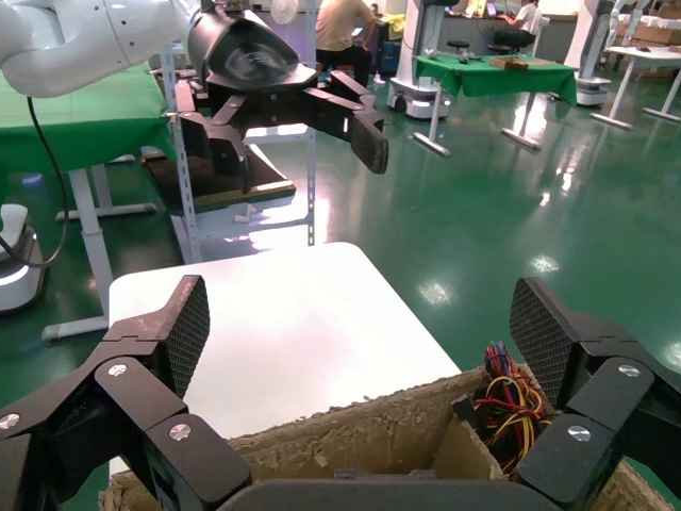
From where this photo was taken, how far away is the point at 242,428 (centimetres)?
71 centimeters
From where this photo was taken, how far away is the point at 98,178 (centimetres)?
236 centimeters
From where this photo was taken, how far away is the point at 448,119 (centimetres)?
478 centimeters
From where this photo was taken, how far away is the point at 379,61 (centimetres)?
575 centimeters
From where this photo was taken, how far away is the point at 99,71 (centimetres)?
55 centimeters
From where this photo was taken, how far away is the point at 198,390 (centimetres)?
77 centimeters
